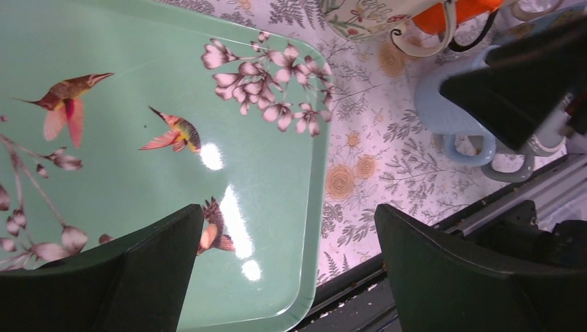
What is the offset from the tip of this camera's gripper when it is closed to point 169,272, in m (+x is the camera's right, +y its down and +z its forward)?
(-0.044, 0.019, -0.041)

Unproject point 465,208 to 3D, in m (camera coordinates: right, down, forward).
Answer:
(0.259, 0.060, 0.449)

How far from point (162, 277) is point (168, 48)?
23.2 centimetres

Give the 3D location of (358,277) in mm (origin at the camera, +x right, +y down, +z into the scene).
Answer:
(80, 138, 377)

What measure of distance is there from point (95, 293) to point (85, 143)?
224 millimetres

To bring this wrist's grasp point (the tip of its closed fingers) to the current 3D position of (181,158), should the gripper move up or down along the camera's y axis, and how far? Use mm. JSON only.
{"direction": "up", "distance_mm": 29}

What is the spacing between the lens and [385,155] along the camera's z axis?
1.245 ft

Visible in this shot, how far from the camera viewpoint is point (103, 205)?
25.3 centimetres

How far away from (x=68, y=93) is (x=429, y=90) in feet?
1.24

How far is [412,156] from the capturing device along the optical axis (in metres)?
0.40

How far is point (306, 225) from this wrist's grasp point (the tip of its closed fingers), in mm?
190

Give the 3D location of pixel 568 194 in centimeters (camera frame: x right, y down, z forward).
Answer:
(52.0, 4.8, 55.9)

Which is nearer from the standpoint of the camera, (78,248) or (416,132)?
(78,248)

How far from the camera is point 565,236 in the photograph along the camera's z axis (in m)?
0.37

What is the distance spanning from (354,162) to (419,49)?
16.6cm

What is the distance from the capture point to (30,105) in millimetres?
230

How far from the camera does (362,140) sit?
1.194 feet

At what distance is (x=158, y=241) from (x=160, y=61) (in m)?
0.22

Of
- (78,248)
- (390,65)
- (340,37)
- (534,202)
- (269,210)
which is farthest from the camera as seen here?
(534,202)

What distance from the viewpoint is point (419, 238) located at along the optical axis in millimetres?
98

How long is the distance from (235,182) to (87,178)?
126 millimetres

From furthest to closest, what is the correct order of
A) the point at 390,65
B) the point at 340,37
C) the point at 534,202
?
the point at 534,202 > the point at 390,65 > the point at 340,37

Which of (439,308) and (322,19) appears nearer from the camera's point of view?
(439,308)

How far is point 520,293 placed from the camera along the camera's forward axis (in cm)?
5.5

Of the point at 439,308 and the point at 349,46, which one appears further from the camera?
the point at 349,46

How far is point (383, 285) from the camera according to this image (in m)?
0.39

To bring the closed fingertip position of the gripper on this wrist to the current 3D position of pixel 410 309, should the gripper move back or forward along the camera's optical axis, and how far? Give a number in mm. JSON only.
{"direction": "back", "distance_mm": 43}
